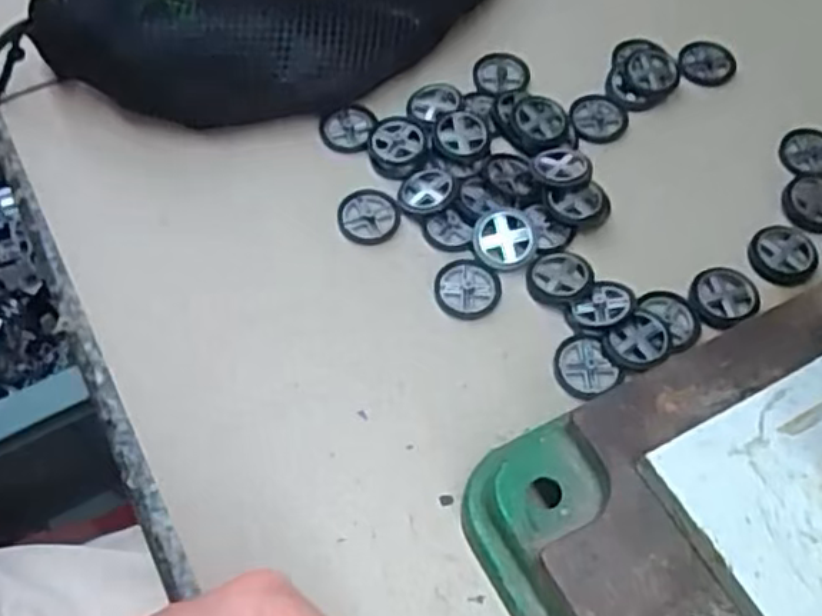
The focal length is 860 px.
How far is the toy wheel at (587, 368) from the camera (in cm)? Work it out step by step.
Edges: (566, 338), (603, 394)
Actual span ~ 2.7 cm
Span in pixels = sqrt((603 - 566)**2 + (394 - 338)**2) = 67 px
Distance = focal length * actual span / span in pixels = 860 * 2.7 / 67 = 34.7 cm
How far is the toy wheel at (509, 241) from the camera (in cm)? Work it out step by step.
Edges: (472, 240), (537, 240)
Actual span ~ 2.8 cm
Span in pixels = 537 - 472 = 65 px
Distance = focal length * actual span / span in pixels = 860 * 2.8 / 65 = 37.0 cm
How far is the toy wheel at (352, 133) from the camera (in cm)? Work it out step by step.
Edges: (319, 124), (377, 124)
Actual span ~ 2.8 cm
Span in pixels = 377 - 319 = 58 px
Distance = focal length * actual span / span in pixels = 860 * 2.8 / 58 = 41.5 cm
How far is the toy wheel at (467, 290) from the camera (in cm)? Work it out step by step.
Edges: (433, 290), (501, 290)
Actual span ~ 2.9 cm
Span in pixels = 501 - 433 = 68 px
Distance = focal length * actual span / span in pixels = 860 * 2.9 / 68 = 36.7 cm
